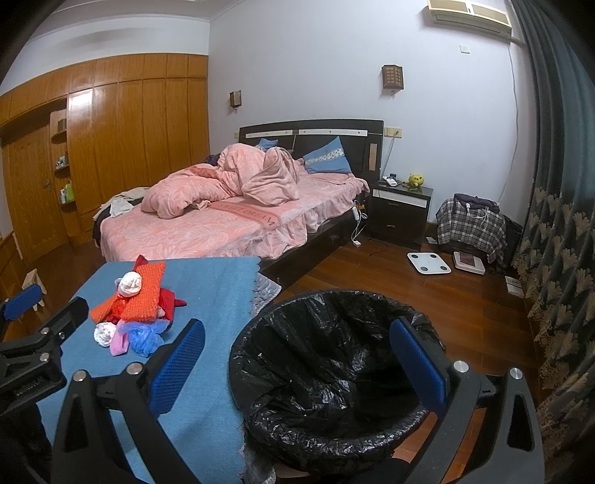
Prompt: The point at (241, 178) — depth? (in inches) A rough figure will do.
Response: approx. 52in

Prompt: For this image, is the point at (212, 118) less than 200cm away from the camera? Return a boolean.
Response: false

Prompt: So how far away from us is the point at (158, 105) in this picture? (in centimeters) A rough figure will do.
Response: approx. 235cm

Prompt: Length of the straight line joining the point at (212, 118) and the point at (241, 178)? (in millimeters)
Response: approx. 2710mm

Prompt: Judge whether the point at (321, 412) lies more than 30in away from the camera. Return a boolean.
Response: false

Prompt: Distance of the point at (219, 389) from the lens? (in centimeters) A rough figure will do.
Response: approx. 29cm

